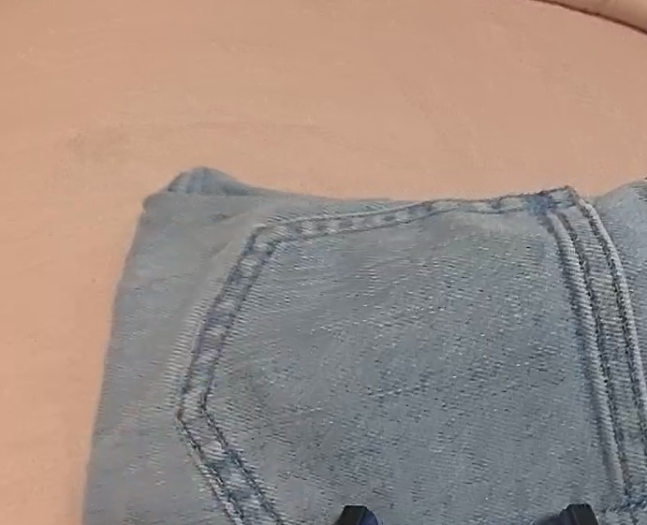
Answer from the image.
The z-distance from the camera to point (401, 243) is 0.15 metres.
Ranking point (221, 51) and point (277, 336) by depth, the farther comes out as point (221, 51).
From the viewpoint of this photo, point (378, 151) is 0.28 metres away.
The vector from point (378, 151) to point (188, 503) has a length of 0.20 metres.
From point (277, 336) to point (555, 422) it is 0.07 metres.
